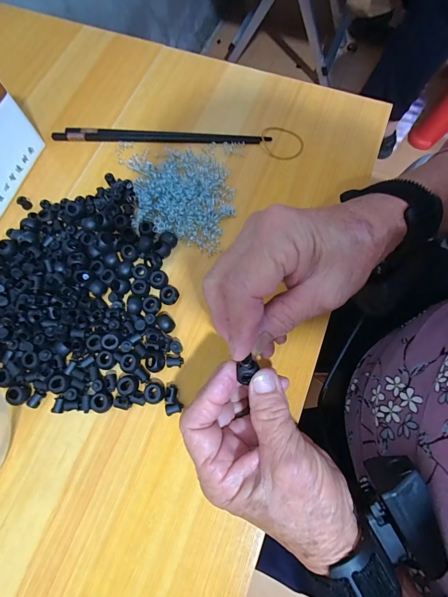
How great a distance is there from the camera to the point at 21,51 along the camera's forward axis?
0.398 meters

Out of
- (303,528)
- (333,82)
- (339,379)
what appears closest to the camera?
(303,528)

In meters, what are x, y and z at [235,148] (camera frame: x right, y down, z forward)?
(0.013, -0.170, 0.342)

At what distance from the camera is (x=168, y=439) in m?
0.250

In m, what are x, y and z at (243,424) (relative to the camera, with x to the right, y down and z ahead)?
(0.014, 0.093, 0.222)

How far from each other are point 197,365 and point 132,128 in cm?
28.2

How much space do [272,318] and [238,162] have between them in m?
0.221

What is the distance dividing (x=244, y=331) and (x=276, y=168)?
0.768 ft

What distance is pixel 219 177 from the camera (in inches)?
12.85

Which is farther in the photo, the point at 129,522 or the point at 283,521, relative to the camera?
the point at 129,522

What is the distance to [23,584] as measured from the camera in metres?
0.223

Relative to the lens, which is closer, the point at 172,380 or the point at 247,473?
the point at 247,473

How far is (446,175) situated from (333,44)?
1.267m

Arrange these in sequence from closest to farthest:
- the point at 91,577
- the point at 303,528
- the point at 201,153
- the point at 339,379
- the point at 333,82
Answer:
the point at 303,528, the point at 91,577, the point at 201,153, the point at 339,379, the point at 333,82

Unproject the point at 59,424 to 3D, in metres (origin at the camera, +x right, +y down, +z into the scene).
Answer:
(-0.140, 0.107, 0.255)

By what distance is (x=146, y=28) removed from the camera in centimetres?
79.2

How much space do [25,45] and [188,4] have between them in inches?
32.52

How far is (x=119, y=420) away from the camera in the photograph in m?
0.257

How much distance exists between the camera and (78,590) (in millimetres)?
221

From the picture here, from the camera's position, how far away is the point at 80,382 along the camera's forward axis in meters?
0.259

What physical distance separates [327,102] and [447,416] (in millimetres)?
357

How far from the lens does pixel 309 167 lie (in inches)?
13.28

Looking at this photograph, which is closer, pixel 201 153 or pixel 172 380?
pixel 172 380
